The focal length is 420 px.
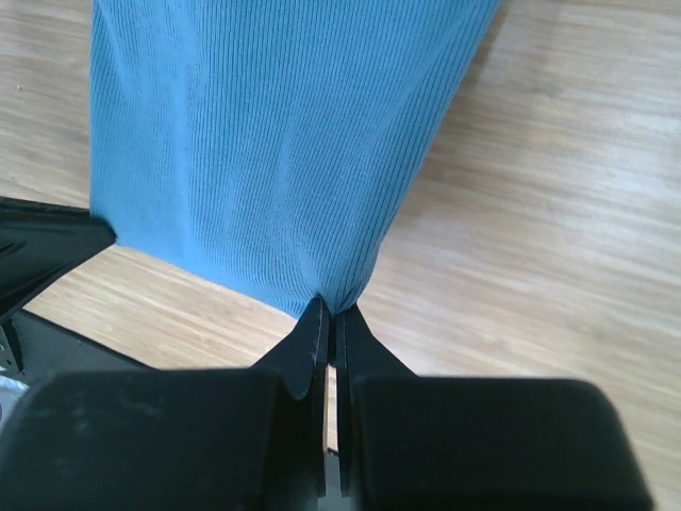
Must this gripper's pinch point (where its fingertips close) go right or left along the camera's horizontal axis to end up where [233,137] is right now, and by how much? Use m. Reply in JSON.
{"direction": "left", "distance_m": 0.039}

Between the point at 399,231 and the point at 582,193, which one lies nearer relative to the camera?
the point at 582,193

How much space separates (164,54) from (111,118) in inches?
1.52

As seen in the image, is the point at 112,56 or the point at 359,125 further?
the point at 112,56

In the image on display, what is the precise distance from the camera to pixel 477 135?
160mm

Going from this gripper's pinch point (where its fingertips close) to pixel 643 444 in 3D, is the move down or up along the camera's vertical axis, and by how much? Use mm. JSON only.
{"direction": "down", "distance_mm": 71}

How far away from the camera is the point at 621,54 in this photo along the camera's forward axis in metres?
0.132

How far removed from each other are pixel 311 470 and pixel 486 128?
137 millimetres

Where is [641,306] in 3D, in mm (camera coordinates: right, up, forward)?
(120, -20, 165)

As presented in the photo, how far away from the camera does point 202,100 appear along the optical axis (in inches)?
6.42

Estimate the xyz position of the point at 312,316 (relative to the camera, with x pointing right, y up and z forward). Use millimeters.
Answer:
(-9, -18, 121)

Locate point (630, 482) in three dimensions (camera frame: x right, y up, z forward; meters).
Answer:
(0.021, -0.017, 0.030)

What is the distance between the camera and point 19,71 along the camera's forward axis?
235 mm

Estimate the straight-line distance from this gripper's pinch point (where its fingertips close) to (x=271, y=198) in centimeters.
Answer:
4.6

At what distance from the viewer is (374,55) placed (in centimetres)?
14.5

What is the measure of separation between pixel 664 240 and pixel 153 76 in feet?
0.694

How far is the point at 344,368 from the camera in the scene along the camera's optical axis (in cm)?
8.6

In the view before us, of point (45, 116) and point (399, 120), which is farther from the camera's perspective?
point (45, 116)

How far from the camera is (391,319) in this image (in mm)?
217

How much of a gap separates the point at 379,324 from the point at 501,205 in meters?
0.089

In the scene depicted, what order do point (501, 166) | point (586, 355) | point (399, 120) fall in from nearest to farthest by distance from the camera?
1. point (399, 120)
2. point (501, 166)
3. point (586, 355)

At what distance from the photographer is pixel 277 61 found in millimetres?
153

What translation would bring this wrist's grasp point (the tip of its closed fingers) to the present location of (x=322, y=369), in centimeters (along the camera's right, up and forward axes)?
(-0.1, -0.5, -6.6)

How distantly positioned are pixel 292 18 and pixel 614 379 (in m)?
0.201

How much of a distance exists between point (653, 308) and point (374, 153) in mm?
128

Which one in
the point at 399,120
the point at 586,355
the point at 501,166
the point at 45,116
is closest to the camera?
the point at 399,120

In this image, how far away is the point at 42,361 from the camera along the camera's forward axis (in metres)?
0.388
